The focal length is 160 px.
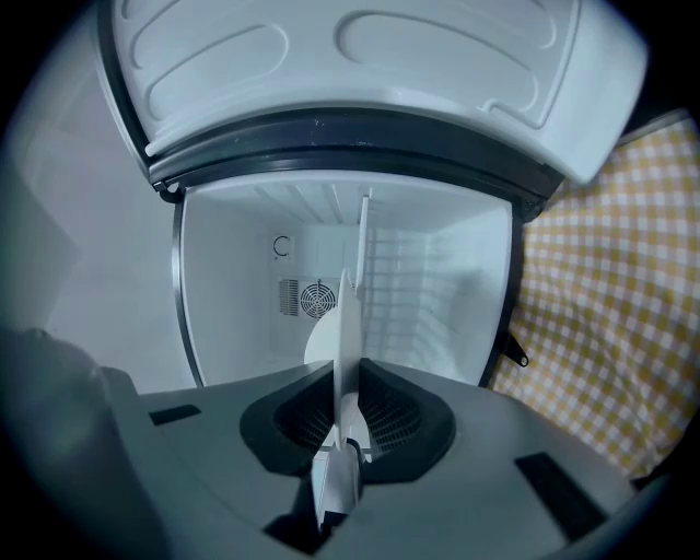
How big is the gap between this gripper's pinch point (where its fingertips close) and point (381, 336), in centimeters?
30.1

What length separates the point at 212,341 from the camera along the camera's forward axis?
221 millimetres

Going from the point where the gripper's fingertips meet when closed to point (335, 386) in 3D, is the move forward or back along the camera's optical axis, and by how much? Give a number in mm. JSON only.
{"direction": "back", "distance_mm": 18}

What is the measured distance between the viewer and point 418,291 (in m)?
0.365

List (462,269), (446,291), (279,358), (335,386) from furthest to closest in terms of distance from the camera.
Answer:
(279,358), (446,291), (462,269), (335,386)

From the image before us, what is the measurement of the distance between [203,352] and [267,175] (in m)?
0.274

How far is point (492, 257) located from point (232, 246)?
0.403 metres

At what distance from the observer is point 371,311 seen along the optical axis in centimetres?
37.9

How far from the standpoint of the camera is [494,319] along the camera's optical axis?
0.167 meters

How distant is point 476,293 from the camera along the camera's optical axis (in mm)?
205

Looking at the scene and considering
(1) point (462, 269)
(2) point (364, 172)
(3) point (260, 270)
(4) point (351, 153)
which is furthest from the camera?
(3) point (260, 270)

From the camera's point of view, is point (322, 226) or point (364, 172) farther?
point (322, 226)

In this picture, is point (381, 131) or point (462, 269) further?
point (462, 269)

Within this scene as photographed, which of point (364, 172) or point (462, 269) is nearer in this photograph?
point (364, 172)

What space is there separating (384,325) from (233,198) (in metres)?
0.379

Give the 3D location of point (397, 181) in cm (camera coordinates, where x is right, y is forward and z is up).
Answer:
(4.7, 14.6, 9.8)

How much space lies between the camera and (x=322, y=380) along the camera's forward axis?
77 mm

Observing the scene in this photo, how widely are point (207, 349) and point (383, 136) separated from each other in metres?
0.351

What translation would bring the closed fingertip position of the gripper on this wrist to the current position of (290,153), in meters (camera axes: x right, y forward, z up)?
(-0.041, 0.004, 0.156)

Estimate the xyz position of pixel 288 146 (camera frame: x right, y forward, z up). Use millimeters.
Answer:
(-47, 102, 102)

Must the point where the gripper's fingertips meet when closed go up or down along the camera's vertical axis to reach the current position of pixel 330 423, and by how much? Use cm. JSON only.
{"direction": "down", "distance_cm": 3.5}

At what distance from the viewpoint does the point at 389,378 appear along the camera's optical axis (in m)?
0.076

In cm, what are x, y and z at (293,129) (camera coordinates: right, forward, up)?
(-4.0, 9.0, 10.7)

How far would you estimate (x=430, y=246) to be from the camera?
342 millimetres

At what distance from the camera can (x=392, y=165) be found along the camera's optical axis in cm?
12.6

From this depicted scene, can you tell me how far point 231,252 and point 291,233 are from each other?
14.1 cm

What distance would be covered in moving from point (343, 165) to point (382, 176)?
39mm
